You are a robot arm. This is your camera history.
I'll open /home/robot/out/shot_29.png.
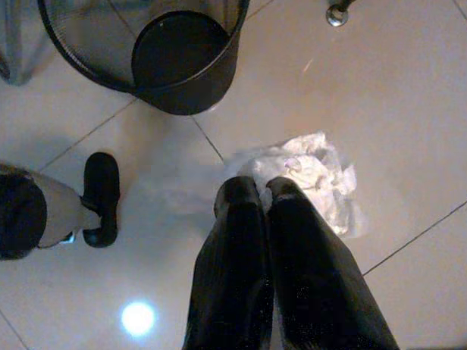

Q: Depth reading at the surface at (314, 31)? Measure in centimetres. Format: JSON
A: {"result_cm": 63.3}
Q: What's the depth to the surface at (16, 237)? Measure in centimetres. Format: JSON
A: {"result_cm": 28.6}
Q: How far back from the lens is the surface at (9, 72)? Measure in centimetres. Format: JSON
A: {"result_cm": 56.1}
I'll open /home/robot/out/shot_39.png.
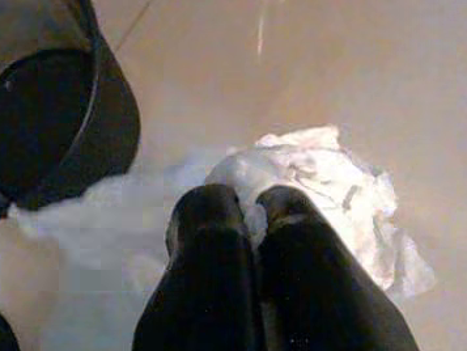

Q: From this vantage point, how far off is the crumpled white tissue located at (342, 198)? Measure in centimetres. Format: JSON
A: {"result_cm": 11.6}
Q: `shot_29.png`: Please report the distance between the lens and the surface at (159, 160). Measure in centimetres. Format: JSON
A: {"result_cm": 63.5}
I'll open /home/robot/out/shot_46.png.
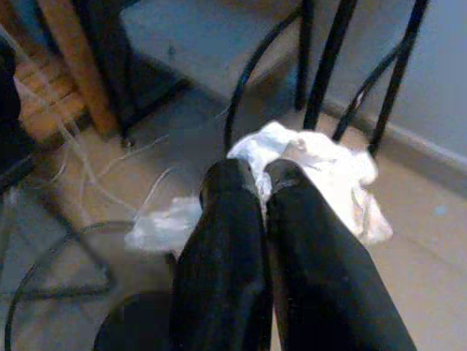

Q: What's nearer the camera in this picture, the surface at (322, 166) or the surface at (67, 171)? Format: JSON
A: {"result": "surface at (322, 166)"}
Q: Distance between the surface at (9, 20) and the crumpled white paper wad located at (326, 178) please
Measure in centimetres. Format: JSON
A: {"result_cm": 118.1}
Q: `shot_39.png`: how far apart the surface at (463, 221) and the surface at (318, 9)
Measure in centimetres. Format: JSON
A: {"result_cm": 32.3}
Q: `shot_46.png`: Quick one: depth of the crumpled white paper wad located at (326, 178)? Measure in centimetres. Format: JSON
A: {"result_cm": 11.1}
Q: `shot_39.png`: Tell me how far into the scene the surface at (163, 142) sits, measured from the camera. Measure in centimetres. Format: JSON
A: {"result_cm": 66.8}
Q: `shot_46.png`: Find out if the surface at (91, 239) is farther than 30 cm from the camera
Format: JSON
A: {"result": true}
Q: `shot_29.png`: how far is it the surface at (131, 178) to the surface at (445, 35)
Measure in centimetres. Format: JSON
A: {"result_cm": 72.9}
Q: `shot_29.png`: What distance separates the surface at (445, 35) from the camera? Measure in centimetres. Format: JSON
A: {"result_cm": 63.6}
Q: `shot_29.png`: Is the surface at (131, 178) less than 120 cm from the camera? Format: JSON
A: {"result": true}
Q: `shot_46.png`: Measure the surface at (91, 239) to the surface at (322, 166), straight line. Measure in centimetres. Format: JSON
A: {"result_cm": 61.8}
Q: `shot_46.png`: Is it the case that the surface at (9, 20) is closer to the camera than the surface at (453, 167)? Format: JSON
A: {"result": false}
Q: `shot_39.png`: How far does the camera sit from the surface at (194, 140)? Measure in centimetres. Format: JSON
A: {"result_cm": 66.7}
